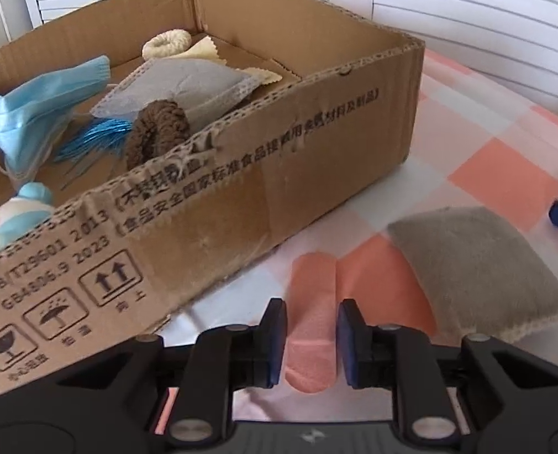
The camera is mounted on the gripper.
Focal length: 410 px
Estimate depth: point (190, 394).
I'd estimate 71 mm.
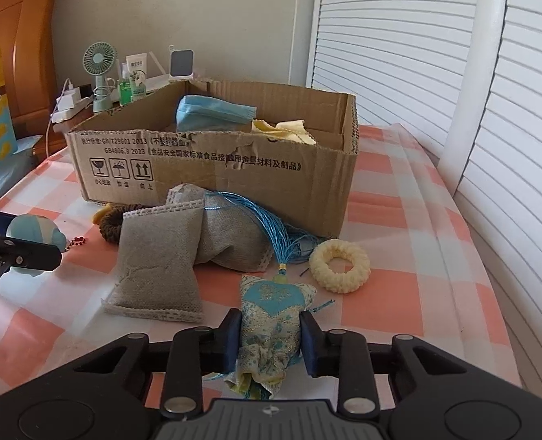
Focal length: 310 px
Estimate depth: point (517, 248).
I'd estimate 261 mm.
